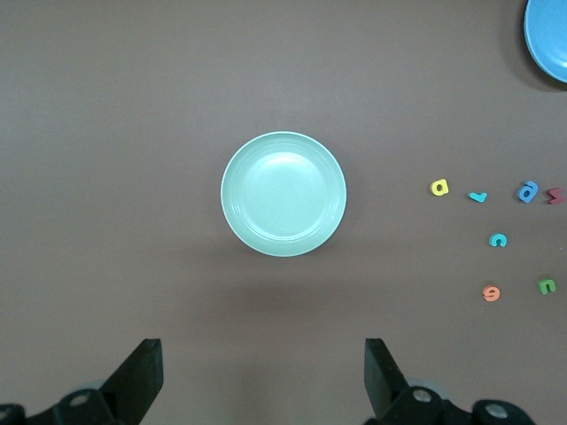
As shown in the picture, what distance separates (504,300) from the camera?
1.927 ft

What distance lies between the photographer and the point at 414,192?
0.562 metres

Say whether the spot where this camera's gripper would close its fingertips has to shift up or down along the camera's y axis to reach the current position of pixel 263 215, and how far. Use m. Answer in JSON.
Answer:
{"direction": "up", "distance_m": 0.064}

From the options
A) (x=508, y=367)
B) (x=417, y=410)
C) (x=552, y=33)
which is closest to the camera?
(x=417, y=410)

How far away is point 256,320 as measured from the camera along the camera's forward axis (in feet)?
1.957

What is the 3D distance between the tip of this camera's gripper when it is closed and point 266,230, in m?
0.402

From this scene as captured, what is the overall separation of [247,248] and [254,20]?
0.359m

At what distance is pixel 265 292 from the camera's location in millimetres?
589

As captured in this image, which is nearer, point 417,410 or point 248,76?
point 417,410

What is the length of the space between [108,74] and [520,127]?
0.661 meters

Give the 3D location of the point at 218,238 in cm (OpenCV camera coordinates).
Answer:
(-11.4, 3.7, 57.6)

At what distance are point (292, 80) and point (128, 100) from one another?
0.264 m

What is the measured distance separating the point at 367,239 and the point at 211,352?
1.109 feet

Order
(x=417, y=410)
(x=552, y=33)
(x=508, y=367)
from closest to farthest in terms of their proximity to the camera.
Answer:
(x=417, y=410), (x=552, y=33), (x=508, y=367)

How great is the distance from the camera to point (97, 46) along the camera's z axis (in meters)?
0.533

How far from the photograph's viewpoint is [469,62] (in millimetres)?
531

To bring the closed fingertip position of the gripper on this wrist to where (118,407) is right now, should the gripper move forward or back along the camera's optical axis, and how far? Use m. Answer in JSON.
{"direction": "back", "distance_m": 0.050}

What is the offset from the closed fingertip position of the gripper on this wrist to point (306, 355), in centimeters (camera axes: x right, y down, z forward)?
(4.7, 18.4, 44.1)

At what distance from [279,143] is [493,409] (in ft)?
1.565

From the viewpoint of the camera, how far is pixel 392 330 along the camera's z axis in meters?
0.597

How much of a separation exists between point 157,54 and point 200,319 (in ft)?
1.447

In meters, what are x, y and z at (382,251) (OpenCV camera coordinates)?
(0.161, 0.060, 0.577)

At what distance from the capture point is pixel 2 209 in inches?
22.52

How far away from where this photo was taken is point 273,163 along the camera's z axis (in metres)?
0.548

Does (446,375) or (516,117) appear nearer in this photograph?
(516,117)

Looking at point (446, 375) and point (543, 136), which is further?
point (446, 375)

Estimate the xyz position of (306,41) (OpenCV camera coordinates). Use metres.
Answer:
(0.032, -0.272, 0.529)
